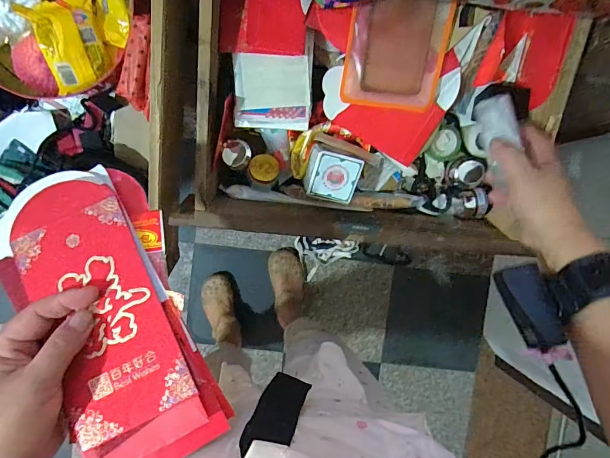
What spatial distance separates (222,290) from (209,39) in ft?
2.736

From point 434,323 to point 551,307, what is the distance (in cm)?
101.1

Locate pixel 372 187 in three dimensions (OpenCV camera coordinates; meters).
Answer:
(0.094, -0.059, 0.566)

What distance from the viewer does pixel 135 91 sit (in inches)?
17.53

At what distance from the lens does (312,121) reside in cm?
51.4

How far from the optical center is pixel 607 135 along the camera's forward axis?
876 mm

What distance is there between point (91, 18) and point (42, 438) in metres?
0.408

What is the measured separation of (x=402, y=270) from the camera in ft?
4.043

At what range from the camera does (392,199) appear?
543 millimetres

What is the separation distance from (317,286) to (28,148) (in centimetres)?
85.6

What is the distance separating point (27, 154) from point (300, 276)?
0.784m

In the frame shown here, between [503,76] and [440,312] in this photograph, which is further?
[440,312]

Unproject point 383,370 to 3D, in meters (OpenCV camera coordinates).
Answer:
(0.248, 0.447, 1.266)

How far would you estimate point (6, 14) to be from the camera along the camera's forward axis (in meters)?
0.417

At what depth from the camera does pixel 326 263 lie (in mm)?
1204

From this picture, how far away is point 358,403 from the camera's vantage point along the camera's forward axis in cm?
41.9

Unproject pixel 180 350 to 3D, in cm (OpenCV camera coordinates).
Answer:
(-9.1, 8.9, 28.5)

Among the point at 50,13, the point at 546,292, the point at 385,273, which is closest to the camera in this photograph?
the point at 546,292

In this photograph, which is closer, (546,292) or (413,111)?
(546,292)

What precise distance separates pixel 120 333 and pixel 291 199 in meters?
0.309

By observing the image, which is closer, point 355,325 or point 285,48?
point 285,48

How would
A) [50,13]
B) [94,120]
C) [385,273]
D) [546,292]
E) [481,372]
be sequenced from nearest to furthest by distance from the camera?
[546,292] → [50,13] → [94,120] → [385,273] → [481,372]

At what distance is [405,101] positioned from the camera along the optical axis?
491mm
